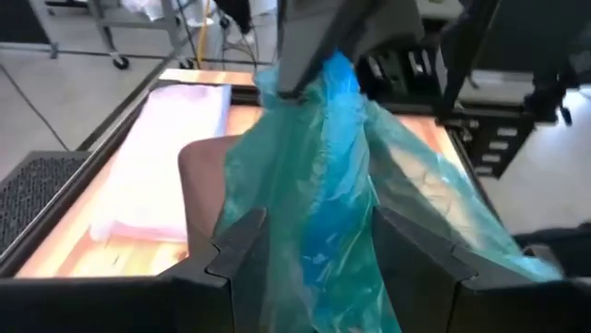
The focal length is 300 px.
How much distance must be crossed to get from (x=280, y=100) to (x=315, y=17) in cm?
3.6

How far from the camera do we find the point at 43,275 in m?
0.416

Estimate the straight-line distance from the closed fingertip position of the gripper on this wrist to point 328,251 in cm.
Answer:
1.4

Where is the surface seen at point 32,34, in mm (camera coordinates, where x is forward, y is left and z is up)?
(2770, 2478, 1263)

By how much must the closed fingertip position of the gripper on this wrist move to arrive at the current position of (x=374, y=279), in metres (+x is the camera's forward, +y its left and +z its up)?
(0.011, -0.021, -0.025)

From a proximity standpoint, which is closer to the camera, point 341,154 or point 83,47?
point 341,154

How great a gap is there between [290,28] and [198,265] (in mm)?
105

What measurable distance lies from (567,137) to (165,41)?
3.491 meters

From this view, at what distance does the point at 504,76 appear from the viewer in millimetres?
696

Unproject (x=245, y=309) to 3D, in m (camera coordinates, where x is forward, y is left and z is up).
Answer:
(0.072, 0.013, -0.034)

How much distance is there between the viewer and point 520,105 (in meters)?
0.767

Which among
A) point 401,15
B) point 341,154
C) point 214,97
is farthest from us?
point 214,97

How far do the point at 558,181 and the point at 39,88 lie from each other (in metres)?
3.595

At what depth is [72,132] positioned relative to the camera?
1.923 metres

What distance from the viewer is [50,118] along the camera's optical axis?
6.641ft

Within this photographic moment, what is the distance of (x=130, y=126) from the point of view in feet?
2.153

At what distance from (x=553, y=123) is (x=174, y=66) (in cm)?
270.8

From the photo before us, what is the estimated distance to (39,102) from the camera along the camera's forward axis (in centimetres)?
216.1

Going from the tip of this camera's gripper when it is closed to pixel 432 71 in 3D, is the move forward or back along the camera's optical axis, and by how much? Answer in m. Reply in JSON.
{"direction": "forward", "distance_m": 0.082}

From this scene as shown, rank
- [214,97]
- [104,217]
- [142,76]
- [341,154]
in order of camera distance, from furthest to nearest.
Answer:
[142,76]
[214,97]
[104,217]
[341,154]

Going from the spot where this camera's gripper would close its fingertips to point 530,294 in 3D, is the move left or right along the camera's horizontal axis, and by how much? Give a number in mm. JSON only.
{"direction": "right", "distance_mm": 24}

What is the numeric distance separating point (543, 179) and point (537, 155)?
0.235 meters

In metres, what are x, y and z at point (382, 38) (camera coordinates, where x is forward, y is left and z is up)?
(0.141, -0.040, 0.062)

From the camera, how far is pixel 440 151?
65.3cm

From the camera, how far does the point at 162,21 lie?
2443mm

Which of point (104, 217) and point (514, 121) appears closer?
point (104, 217)
